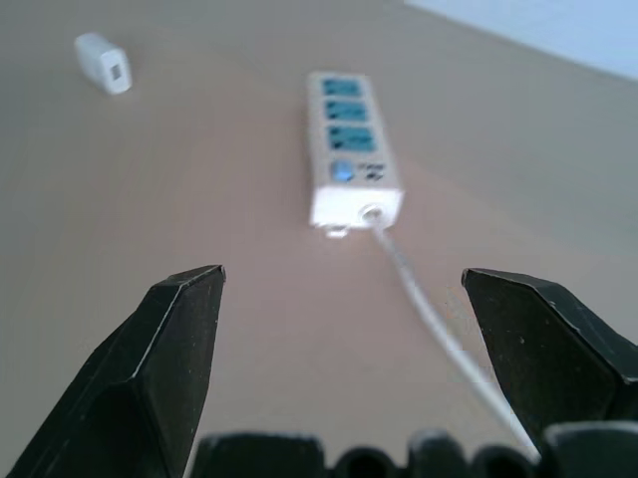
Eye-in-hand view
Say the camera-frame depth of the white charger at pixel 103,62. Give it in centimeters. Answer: The camera is 34.2 centimeters from the white charger at pixel 103,62.
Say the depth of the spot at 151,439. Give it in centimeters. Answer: The camera is 6.3 centimeters from the spot at 151,439.
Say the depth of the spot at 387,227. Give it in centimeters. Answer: The camera is 28.4 centimeters from the spot at 387,227.
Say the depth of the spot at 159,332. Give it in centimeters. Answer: The camera is 6.5 centimeters from the spot at 159,332.
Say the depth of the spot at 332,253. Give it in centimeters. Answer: The camera is 26.7 centimeters from the spot at 332,253.
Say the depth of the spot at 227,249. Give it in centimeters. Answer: The camera is 25.9 centimeters from the spot at 227,249.
